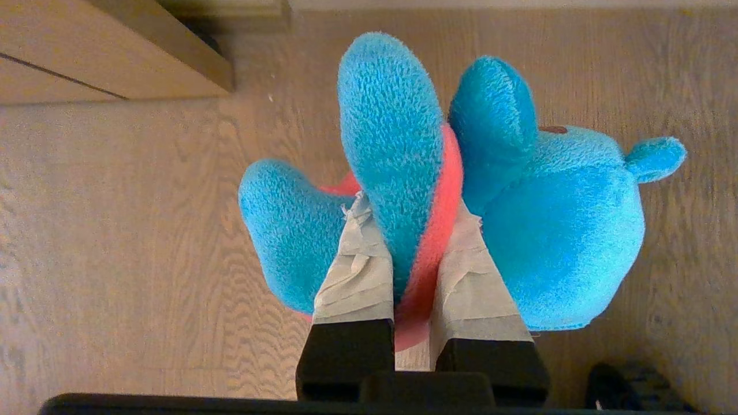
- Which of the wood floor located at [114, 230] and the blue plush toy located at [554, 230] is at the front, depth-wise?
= blue plush toy
